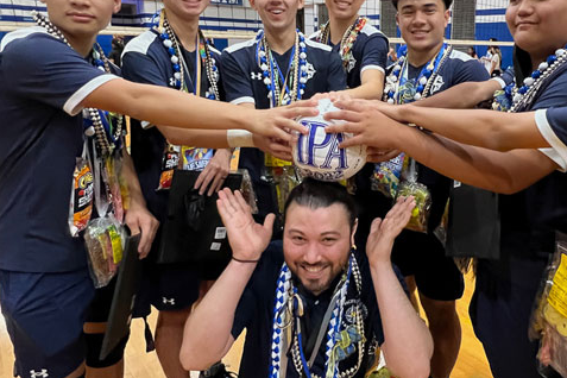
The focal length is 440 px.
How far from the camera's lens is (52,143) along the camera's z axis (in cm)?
165

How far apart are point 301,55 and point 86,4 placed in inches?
39.6

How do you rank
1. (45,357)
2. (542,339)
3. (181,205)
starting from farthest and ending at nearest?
(181,205) → (45,357) → (542,339)

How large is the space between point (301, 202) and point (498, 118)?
675 mm

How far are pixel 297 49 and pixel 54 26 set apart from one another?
1.09 metres

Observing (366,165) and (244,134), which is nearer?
(244,134)

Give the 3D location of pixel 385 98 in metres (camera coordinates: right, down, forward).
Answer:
(0.55, -0.49, 2.27)

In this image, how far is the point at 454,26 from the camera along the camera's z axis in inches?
524

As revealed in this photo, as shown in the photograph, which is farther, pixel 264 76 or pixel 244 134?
pixel 264 76

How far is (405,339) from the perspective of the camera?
138cm

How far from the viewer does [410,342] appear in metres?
1.38

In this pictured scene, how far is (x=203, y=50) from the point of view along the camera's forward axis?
7.46 feet

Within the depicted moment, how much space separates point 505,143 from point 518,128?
0.05 metres

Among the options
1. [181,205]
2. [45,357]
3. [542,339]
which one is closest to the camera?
[542,339]

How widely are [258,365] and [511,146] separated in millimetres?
1127

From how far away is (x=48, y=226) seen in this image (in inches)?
66.1

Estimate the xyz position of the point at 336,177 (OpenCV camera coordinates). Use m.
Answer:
(0.18, -0.04, 1.45)

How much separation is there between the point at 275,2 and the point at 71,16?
3.15 ft

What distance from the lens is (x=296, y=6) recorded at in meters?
2.35

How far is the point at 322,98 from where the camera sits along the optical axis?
56.2 inches

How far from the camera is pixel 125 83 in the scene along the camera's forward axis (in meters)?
1.50

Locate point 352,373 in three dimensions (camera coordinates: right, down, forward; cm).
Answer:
(25, 65, 157)
